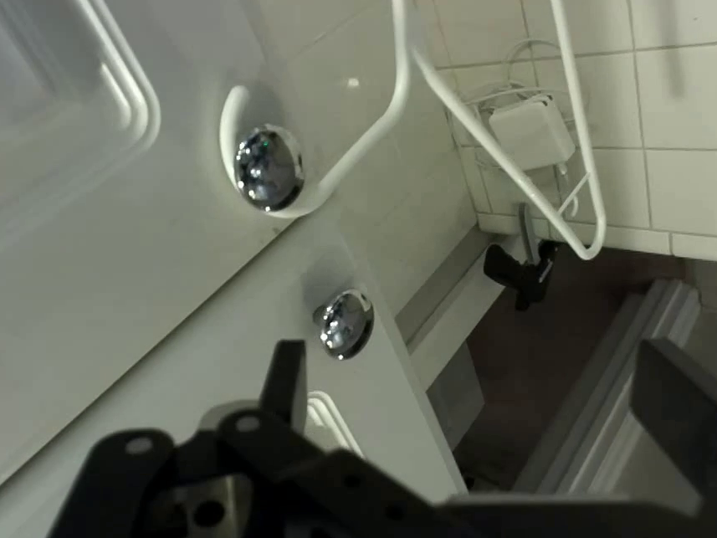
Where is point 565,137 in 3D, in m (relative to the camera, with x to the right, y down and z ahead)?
(0.238, -0.151, 0.710)

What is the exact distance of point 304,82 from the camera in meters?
0.632

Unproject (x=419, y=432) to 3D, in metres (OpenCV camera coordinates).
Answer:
(0.036, 0.097, 0.360)

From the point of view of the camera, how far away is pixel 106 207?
193 mm

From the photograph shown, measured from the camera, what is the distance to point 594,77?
2.189 ft

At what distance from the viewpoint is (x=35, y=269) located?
0.179 metres

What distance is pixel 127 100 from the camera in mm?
193

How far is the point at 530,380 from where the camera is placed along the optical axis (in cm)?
280.2

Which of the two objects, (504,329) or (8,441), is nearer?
(8,441)

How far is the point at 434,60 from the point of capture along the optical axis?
78.1cm

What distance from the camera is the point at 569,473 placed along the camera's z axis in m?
1.579

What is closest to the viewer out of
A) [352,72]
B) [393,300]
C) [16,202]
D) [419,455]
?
[16,202]

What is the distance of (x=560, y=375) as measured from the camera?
264.1 cm

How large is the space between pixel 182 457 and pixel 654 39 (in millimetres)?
641

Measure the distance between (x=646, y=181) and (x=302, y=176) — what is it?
0.601m

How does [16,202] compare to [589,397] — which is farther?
[589,397]

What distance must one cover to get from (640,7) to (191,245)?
0.555m

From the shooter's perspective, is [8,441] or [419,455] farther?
[419,455]

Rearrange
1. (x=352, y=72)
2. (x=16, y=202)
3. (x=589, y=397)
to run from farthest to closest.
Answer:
(x=589, y=397) > (x=352, y=72) > (x=16, y=202)

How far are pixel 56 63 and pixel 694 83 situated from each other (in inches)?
24.13

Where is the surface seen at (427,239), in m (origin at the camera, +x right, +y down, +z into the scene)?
(0.095, -0.040, 0.840)

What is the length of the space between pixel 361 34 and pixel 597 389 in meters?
1.424

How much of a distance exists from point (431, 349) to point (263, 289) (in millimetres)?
639
